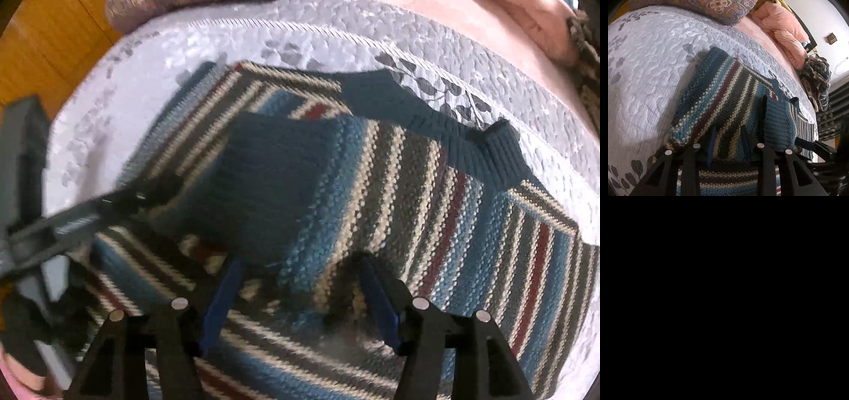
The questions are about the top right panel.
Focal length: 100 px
The distance between the lens and the ribbed teal cuff at (779,124) is 14.7 cm.
From the lens, the point at (667,104) is about 10.4 cm away.
The camera's distance to the point at (788,46) is greater than its distance to the point at (719,143) by 44.8 cm.
